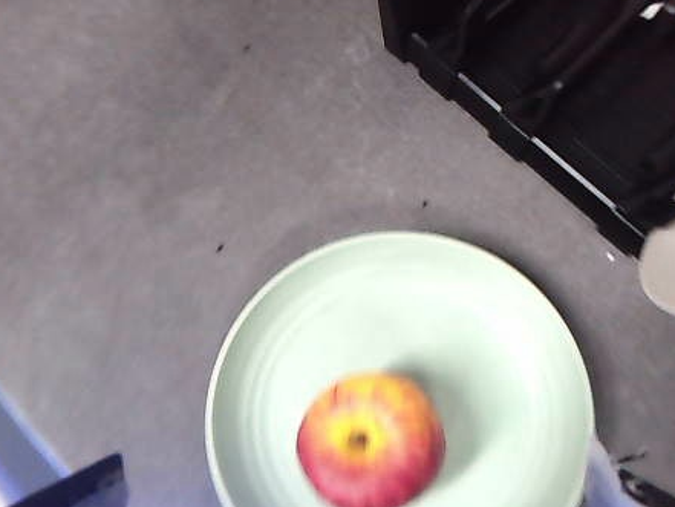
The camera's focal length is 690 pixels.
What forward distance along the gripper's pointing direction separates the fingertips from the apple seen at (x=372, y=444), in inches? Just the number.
6.2
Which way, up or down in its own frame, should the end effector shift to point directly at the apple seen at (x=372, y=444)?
down
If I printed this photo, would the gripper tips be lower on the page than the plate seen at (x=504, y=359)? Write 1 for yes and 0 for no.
1
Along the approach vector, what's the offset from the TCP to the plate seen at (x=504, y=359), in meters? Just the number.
0.226
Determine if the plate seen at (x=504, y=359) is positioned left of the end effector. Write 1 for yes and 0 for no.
0
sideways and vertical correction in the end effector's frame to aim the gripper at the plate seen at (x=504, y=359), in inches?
3.0 right / 2.8 down
